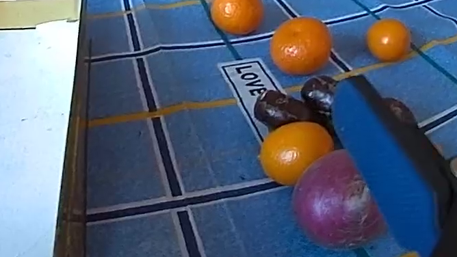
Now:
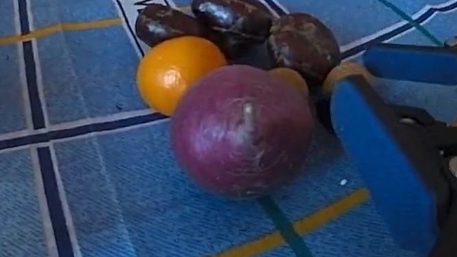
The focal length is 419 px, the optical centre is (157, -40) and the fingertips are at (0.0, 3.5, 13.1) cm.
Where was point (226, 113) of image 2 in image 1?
[343, 188]
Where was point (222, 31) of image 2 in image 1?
[326, 115]
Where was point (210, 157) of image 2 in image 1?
[328, 220]
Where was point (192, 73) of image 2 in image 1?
[309, 153]
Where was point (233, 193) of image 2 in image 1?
[338, 245]
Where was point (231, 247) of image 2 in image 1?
out of view
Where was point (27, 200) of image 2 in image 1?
[171, 255]
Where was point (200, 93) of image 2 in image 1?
[320, 172]
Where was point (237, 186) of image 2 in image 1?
[343, 241]
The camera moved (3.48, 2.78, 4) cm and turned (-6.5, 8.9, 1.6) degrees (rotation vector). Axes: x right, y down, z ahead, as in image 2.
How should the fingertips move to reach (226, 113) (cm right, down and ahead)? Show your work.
Match in image 1: (343, 188)
Lens distortion: too large to triangulate
Estimated depth ≈ 12.5 cm
Right of the camera ≈ 2.2 cm
Down from the camera ≈ 4.9 cm
From the fingertips = (right, down, depth) − fingertips = (2.2, 4.9, 12.5) − (0.0, 3.5, 13.1) = (2.2, 1.4, -0.6) cm
If I closed now, would that point be between the fingertips? maybe
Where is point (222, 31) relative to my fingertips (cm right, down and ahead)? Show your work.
Match in image 1: (326, 115)
Lens distortion: too large to triangulate
Estimated depth ≈ 20.8 cm
Right of the camera = (x − centre x) × depth / focal length = (222 − 157) × 20.8 / 419 = 3.2 cm
Down from the camera = (y − centre y) × depth / focal length = (31 − (-40)) × 20.8 / 419 = 3.5 cm
From the fingertips = (right, down, depth) − fingertips = (3.2, 3.5, 20.8) − (0.0, 3.5, 13.1) = (3.2, 0.0, 7.7) cm
If I closed now, would that point be between the fingertips? no
